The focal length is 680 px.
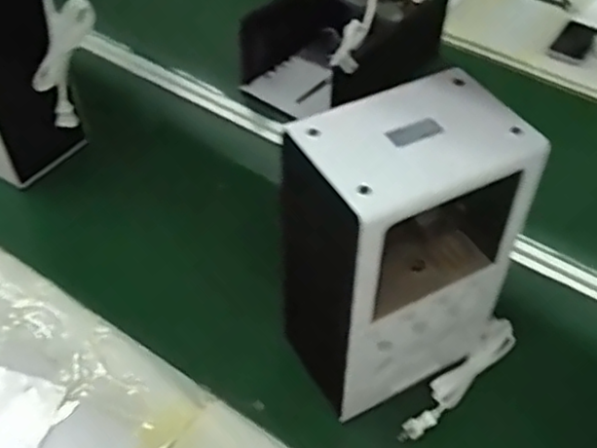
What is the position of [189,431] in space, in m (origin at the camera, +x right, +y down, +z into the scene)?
(-0.120, 0.229, 0.753)

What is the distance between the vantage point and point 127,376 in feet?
2.639

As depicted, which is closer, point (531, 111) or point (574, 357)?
point (574, 357)

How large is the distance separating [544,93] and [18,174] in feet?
3.001

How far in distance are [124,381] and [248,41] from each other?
62.1 centimetres

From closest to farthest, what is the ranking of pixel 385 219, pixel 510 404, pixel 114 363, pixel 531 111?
1. pixel 385 219
2. pixel 114 363
3. pixel 510 404
4. pixel 531 111

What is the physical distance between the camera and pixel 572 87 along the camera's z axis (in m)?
1.226

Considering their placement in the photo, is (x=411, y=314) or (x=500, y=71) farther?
(x=500, y=71)

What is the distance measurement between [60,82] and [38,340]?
1.208ft

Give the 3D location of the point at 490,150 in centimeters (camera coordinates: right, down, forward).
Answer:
(17.0, -6.5, 59.2)

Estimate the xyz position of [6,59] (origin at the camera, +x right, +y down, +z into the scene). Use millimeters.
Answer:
(-389, -219, 925)

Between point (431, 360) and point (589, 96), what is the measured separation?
2.254ft

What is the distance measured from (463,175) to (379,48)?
61.5cm

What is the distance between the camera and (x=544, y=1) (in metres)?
1.421

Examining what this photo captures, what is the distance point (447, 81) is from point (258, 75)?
0.604 m

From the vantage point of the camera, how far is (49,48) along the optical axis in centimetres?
93.5

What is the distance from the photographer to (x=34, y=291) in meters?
0.896

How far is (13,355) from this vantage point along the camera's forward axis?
83.2 cm

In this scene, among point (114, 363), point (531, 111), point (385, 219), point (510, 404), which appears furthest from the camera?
point (531, 111)

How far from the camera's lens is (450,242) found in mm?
710

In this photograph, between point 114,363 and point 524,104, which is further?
point 524,104

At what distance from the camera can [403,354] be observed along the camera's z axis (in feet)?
2.413

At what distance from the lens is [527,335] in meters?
0.924
